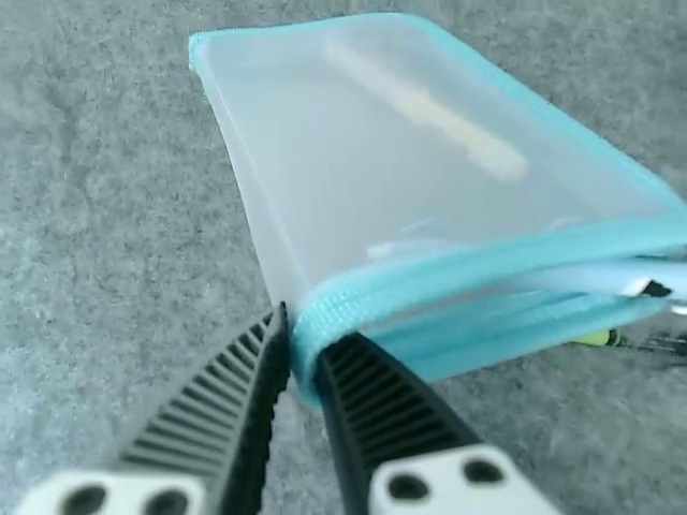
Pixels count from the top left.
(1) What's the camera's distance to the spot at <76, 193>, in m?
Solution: I'd say 0.247m.
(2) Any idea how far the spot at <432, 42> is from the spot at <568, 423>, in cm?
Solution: Somewhere around 20.1cm.
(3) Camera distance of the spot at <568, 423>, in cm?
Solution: Somewhere near 22.2cm.
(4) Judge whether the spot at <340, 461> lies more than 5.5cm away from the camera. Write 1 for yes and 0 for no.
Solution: 1
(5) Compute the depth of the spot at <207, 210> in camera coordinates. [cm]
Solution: It's roughly 24.5cm from the lens.
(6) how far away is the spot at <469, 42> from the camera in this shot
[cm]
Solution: That's 25.9cm.
